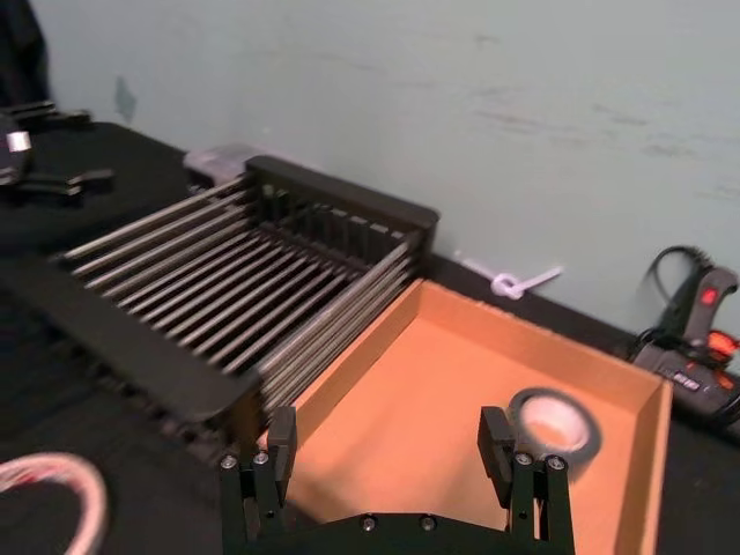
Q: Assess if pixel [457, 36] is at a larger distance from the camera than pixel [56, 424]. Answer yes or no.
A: yes
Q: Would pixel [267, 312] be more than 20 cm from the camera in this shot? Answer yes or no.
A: yes
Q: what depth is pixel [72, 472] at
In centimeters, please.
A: 27.1
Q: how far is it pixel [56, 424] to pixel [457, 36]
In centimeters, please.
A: 42.9
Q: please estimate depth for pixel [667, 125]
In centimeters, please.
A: 32.7
